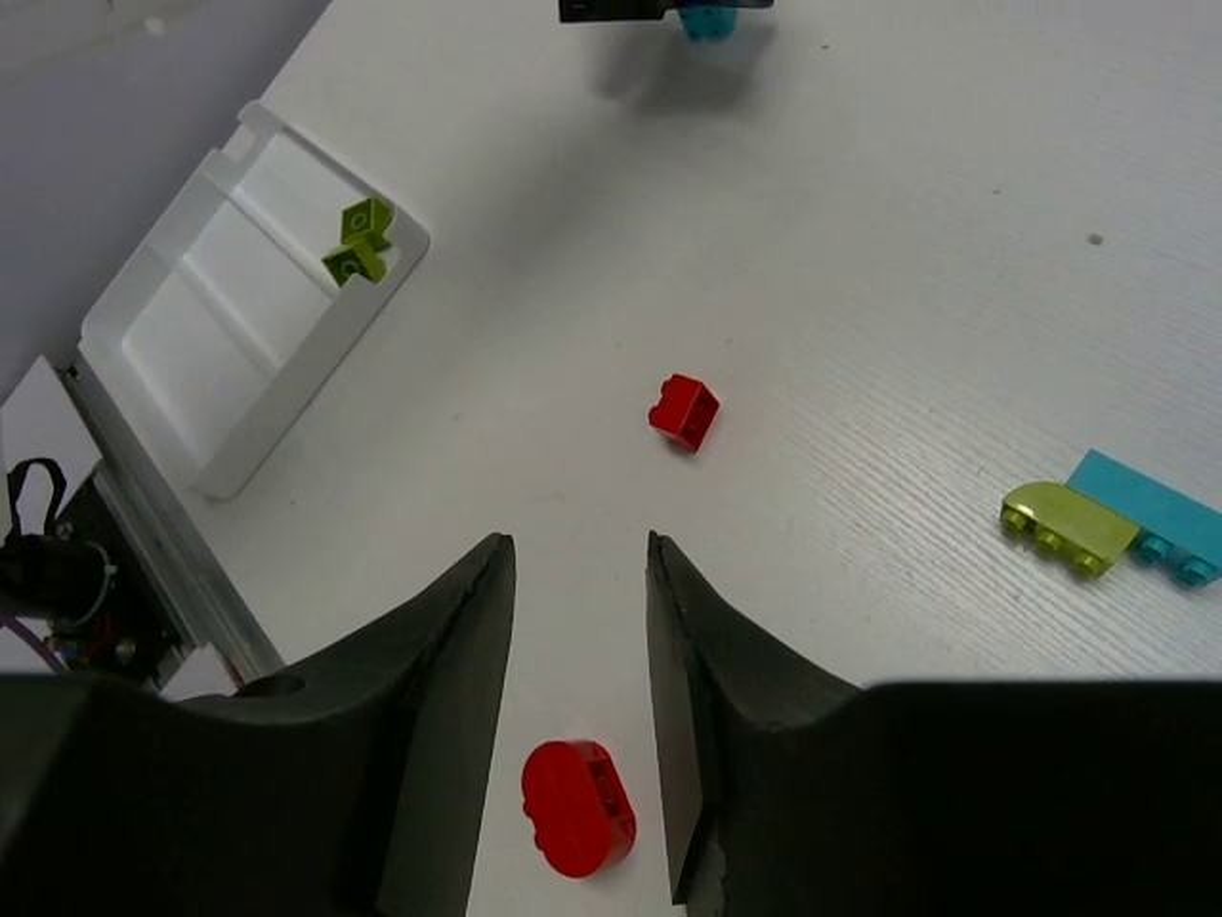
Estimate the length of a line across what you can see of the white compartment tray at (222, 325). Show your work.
True size ≈ 28.5 cm
Edge pixels: (137, 434), (343, 169)
Apparent size = √((343 − 137)² + (434 − 169)²) = 336 px
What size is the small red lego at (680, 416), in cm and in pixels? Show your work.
True size ≈ 3.4 cm
Edge pixels: (670, 437), (698, 381)
Apparent size = √((698 − 670)² + (437 − 381)²) = 63 px
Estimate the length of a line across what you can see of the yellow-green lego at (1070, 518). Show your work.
True size ≈ 2.7 cm
Edge pixels: (1050, 554), (1083, 496)
Apparent size = √((1083 − 1050)² + (554 − 496)²) = 67 px
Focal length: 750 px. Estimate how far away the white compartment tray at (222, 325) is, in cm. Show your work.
Depth = focal length × true size / apparent size = 750 × 28.5 / 336 = 63.6 cm
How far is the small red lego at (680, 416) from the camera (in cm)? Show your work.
Depth = focal length × true size / apparent size = 750 × 3.4 / 63 = 40.5 cm
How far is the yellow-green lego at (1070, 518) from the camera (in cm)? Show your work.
Depth = focal length × true size / apparent size = 750 × 2.7 / 67 = 30.2 cm
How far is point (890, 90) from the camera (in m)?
0.433
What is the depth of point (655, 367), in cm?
44.8
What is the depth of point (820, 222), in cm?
42.9
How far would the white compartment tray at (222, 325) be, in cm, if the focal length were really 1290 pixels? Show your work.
Depth = focal length × true size / apparent size = 1290 × 28.5 / 336 = 109.4 cm
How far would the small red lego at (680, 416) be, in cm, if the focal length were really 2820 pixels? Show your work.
Depth = focal length × true size / apparent size = 2820 × 3.4 / 63 = 152.2 cm
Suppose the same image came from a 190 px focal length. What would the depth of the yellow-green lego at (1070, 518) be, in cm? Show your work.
Depth = focal length × true size / apparent size = 190 × 2.7 / 67 = 7.7 cm
